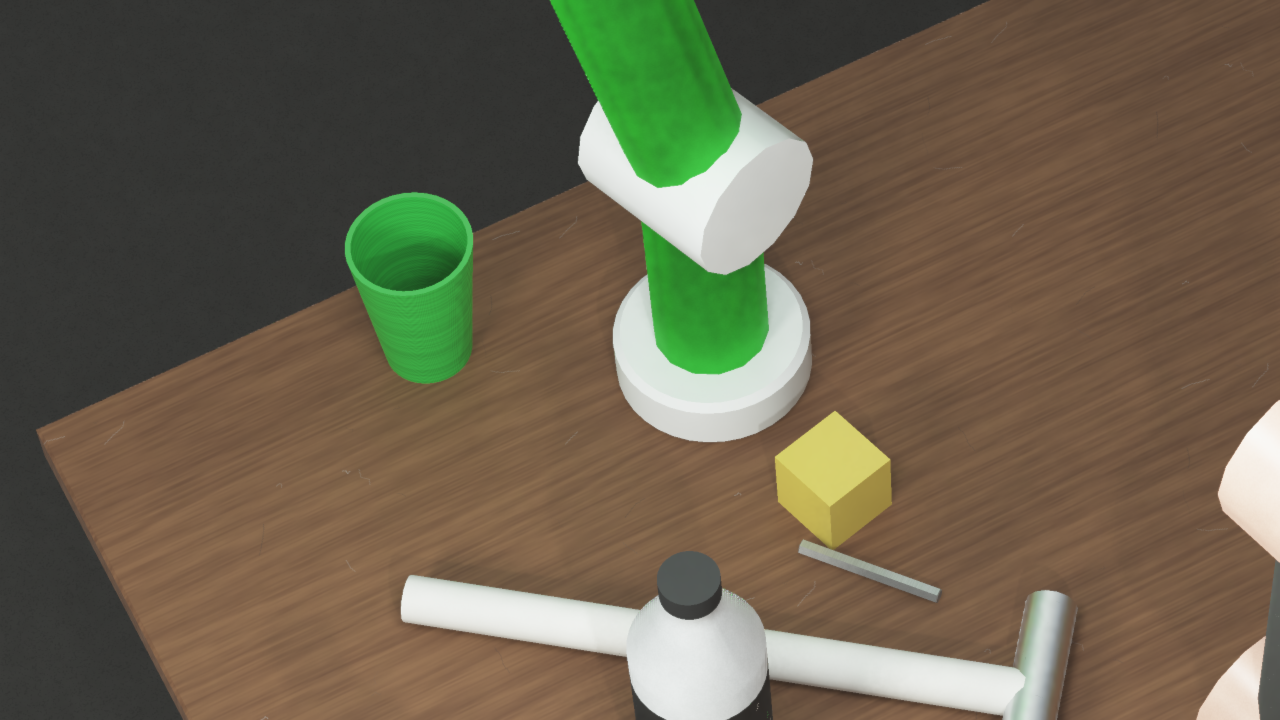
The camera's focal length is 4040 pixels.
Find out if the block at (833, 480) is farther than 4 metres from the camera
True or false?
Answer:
false
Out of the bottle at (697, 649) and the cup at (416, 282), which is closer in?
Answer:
the bottle
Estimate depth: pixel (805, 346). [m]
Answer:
2.16 metres
